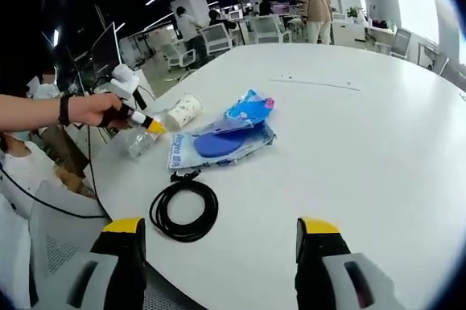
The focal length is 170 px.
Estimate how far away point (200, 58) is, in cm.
295.7
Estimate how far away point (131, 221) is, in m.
0.092
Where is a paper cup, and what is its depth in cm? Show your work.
Position in the image: (187, 108)
Edge pixels: (174, 106), (189, 121)
Size in pixels = sqrt((189 - 174)^2 + (121 - 106)^2) = 21 px
True size: about 5.3 cm
Depth = focal length * true size / size in pixels = 170 * 5.3 / 21 = 42.9 cm
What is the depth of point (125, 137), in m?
0.510
